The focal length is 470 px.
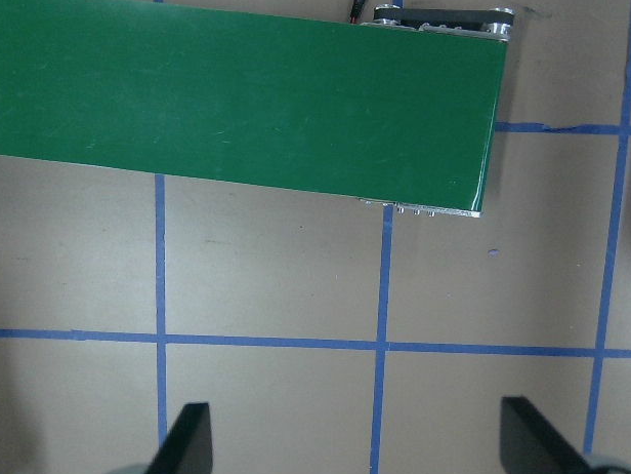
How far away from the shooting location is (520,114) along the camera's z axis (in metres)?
0.486

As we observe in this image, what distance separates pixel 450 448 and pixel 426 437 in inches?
1.20

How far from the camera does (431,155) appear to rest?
426mm

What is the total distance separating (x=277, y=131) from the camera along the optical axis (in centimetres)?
42.8

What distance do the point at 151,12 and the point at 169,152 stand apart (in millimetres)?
124

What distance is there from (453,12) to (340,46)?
0.345 ft

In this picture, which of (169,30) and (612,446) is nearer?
(169,30)

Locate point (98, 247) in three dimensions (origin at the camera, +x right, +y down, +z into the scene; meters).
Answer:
(-0.237, 0.012, 0.520)

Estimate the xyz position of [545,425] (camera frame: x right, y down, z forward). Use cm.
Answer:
(6.1, 5.0, 12.5)

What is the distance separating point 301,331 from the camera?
52.7 centimetres

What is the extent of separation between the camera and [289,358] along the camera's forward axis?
0.532m

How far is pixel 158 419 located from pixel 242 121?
355 millimetres

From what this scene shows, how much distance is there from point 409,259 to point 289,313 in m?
0.144

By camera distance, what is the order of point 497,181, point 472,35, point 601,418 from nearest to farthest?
point 472,35, point 497,181, point 601,418

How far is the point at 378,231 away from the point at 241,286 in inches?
6.36

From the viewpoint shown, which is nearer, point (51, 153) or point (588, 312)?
point (51, 153)

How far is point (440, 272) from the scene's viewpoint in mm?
512

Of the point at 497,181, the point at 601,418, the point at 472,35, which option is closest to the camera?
the point at 472,35

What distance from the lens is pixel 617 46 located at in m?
0.473

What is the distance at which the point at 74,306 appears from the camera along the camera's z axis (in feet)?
1.742

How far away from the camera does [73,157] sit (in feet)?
1.431

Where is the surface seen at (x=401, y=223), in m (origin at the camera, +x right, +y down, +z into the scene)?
(0.092, -0.015, 0.506)

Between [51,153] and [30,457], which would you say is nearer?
[51,153]
